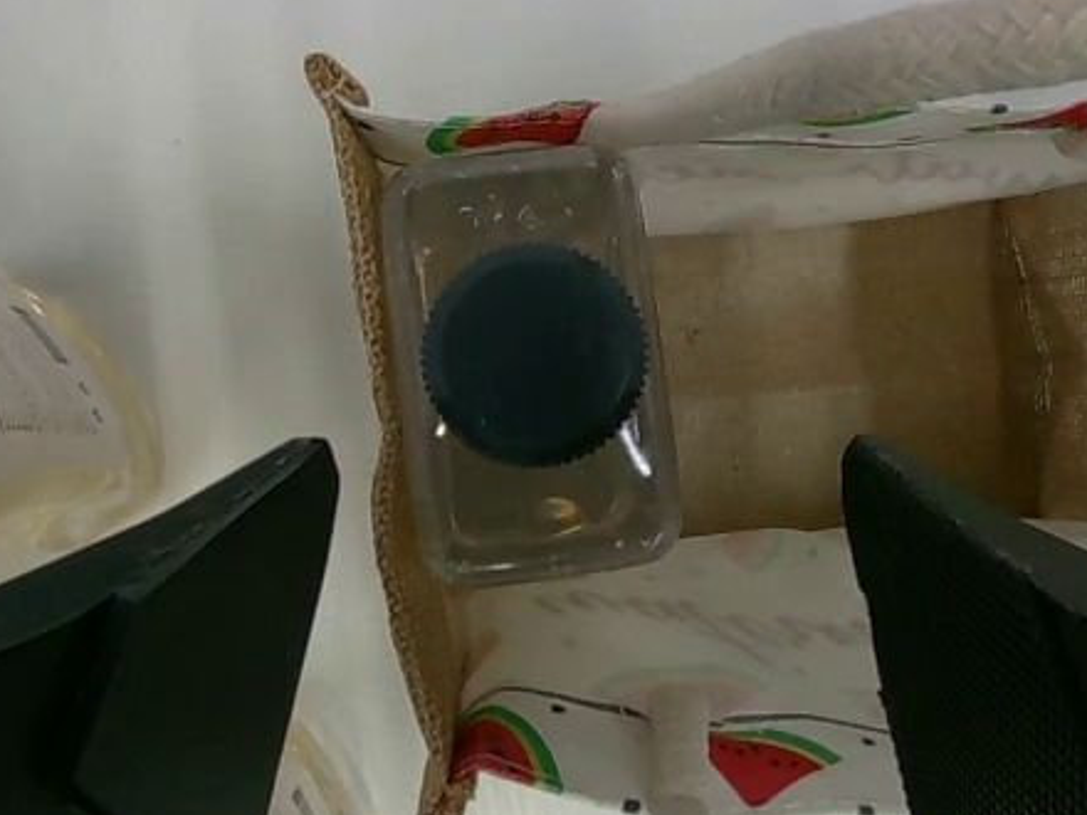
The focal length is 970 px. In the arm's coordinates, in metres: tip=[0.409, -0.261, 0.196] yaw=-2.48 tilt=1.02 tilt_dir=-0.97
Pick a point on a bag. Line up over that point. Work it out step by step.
Bag: pixel (1073, 297)
Where the gripper would land: (579, 461)
Error right in the picture ≈ 0.161 m
Error up in the picture ≈ 0.052 m
Picture right, in the arm's axes = (cos(yaw), sin(yaw)) = (cos(-2.48), sin(-2.48)) = (-0.789, -0.614)
Picture up, in the arm's axes = (-sin(yaw), cos(yaw)) = (0.614, -0.789)
Move = error right × picture right + error up × picture up = 0.161 × (-0.789, -0.614) + 0.052 × (0.614, -0.789) = (-0.095, -0.140) m
Target = tip + move = (0.409, -0.261) + (-0.095, -0.140) = (0.314, -0.401) m
Distance to move = √((-0.095)² + (-0.140)²) = 0.169 m
Already lined up (within 0.02 m)? 0.169 ≥ 0.02, so no
